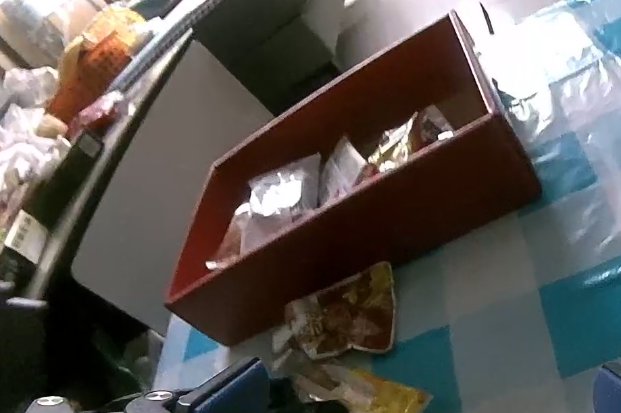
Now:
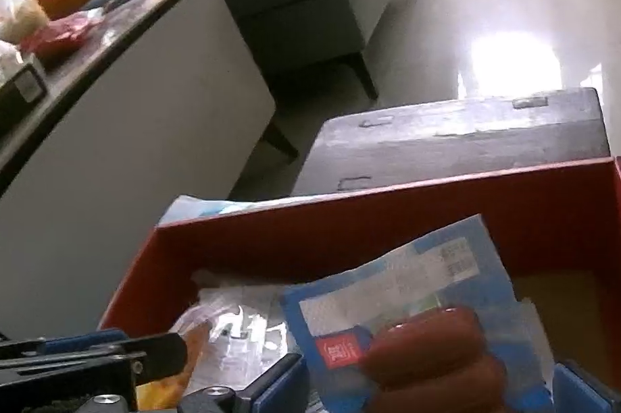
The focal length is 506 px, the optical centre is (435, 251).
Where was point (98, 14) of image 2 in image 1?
[117, 95]
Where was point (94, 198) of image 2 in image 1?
[161, 207]
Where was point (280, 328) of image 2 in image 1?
[298, 174]
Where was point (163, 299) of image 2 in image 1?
[228, 205]
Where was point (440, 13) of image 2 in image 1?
[390, 14]
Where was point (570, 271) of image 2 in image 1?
[460, 90]
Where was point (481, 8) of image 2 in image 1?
out of view
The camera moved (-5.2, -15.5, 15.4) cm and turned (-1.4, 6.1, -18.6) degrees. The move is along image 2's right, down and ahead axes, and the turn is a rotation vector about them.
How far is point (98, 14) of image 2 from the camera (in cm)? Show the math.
Same point in image 1: (117, 95)
Lens distortion: too large to triangulate
Depth by eye ~ 57.9 cm
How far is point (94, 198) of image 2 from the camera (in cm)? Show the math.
Same point in image 1: (161, 207)
Lens distortion: too large to triangulate
Depth by eye ~ 45.1 cm
